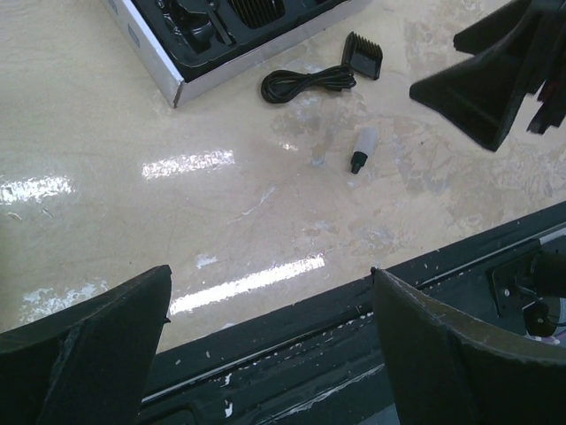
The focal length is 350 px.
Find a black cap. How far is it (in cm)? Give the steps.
Pixel: (358, 159)
Opposite edges: (352, 173), (362, 152)
Size in pixels = sqrt((362 - 352)**2 + (173 - 152)**2) = 23 px
Physical size ~ 2.7 cm
Distance = focal length * physical size / size in pixels = 350 * 2.7 / 23 = 41.1 cm
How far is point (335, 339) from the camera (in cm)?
38.1
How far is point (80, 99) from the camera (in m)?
0.293
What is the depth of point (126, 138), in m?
0.306
